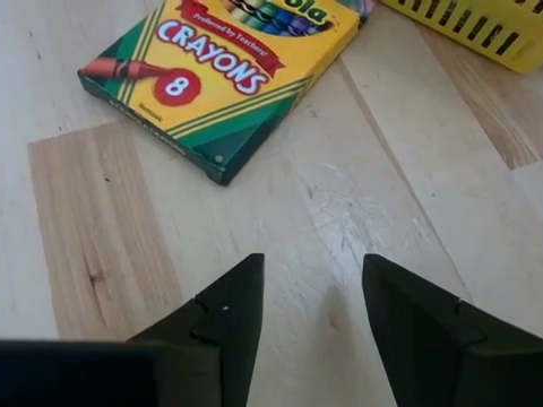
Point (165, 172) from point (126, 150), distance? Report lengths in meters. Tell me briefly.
The segment joining point (165, 172) and point (126, 150) has a length of 0.018 m.
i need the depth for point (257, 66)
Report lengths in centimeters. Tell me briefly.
From the viewpoint of this photo, point (257, 66) is 14.8 cm away.
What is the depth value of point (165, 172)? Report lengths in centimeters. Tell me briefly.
Along the camera's viewing axis, point (165, 172) is 14.0 cm out.
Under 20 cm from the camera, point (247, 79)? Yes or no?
Yes
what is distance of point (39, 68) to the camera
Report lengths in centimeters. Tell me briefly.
Point (39, 68) has a depth from the camera of 15.4 cm.
